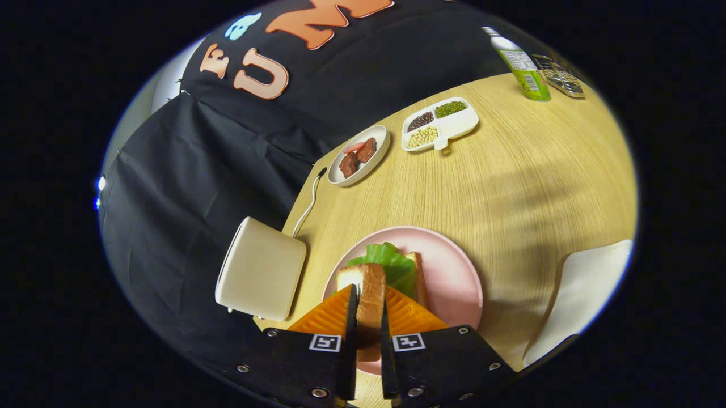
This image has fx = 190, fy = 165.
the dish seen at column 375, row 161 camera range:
14.0 in.
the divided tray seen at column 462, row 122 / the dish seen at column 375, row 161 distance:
7.4 in.
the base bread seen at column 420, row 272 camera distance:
6.4 in.
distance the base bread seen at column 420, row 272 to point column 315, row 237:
10.6 in.
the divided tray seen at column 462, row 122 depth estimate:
9.4 in.
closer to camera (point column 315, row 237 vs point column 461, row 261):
Point column 461, row 261.
